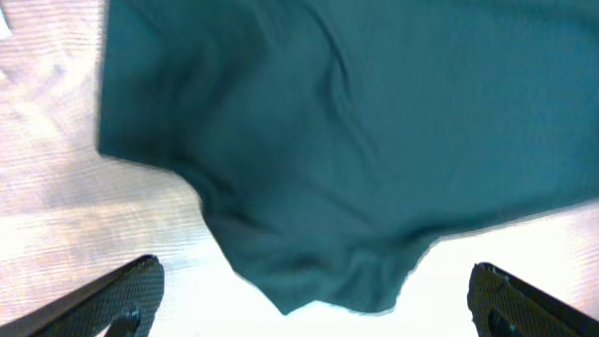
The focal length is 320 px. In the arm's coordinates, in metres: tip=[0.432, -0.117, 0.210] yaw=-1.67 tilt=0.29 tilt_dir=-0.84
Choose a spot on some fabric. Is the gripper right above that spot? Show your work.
Fabric: at (379, 115)
Going straight down, the gripper lands at: (271, 140)
Offset right in the picture: about 0.101 m
Offset up in the picture: about 0.023 m
Picture right, in the arm's axes = (cos(yaw), sin(yaw)) = (cos(-1.67), sin(-1.67)) = (-0.099, -0.995)
Picture up, in the arm's axes = (-sin(yaw), cos(yaw)) = (0.995, -0.099)
Move = offset right * picture right + offset up * picture up = 0.101 * (-0.099, -0.995) + 0.023 * (0.995, -0.099) = (0.013, -0.103) m
New position = tip + move = (0.432, -0.117) + (0.013, -0.103) = (0.445, -0.220) m
Length of the move = sqrt(0.013^2 + (-0.103)^2) = 0.104 m
Lined up (within 0.02 m)? 0.104 >= 0.02, so no
